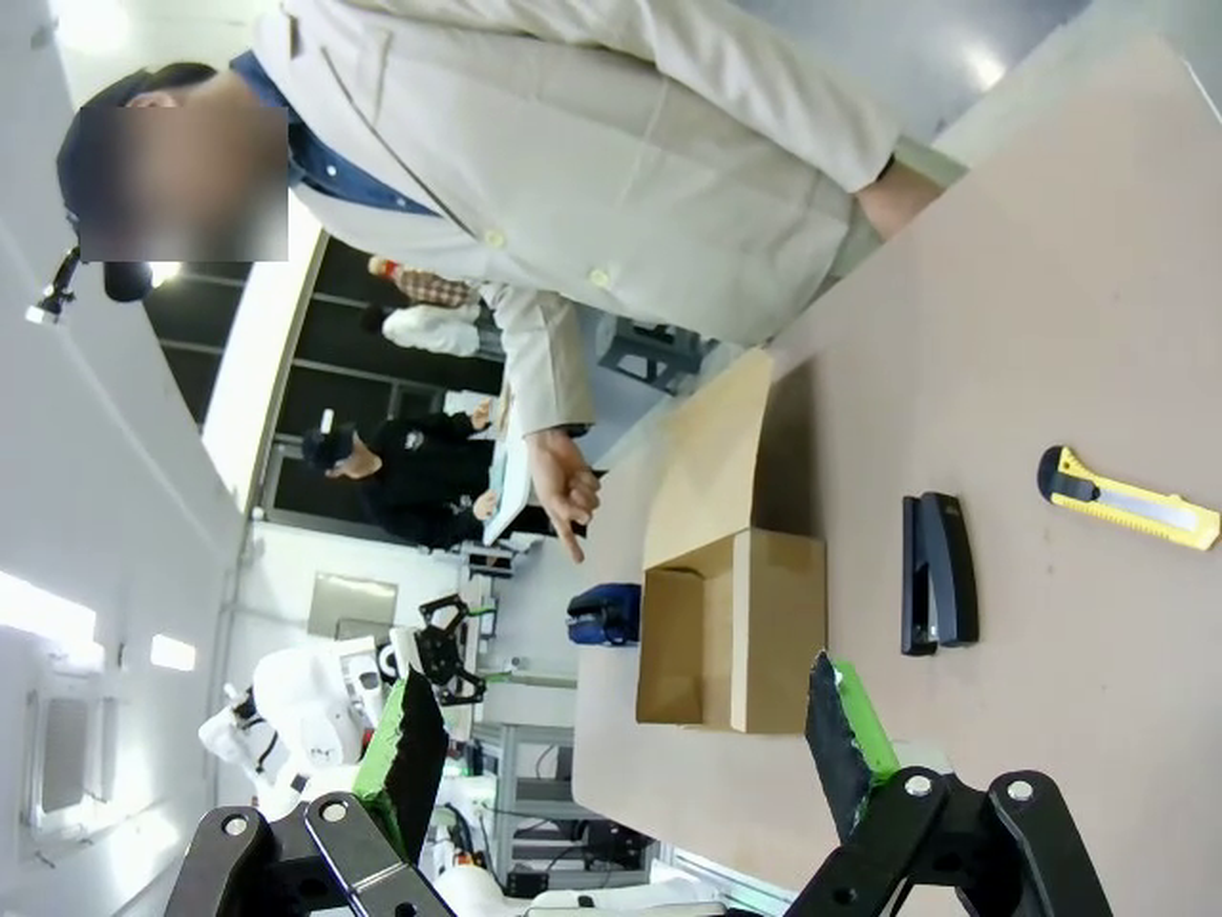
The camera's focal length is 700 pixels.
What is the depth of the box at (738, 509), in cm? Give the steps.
Actual span ≈ 41.0 cm
Edges: (728, 728), (746, 354)
Apparent span = √((746 - 728)² + (728 - 354)²) = 374 px
Depth = focal length · actual span / apparent span = 700 · 41.0 / 374 = 76.7 cm
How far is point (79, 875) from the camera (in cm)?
196.7
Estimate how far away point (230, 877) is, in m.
0.084
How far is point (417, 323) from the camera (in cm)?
539.6
